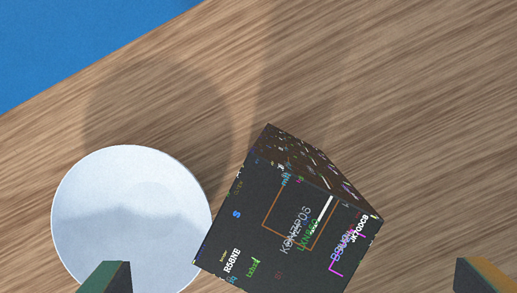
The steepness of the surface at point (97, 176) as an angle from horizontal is 46°.
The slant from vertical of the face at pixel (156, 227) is 90°.
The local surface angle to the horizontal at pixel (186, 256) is 46°.
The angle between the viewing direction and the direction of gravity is 7°.
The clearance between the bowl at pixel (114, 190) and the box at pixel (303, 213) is 3.2 centimetres.
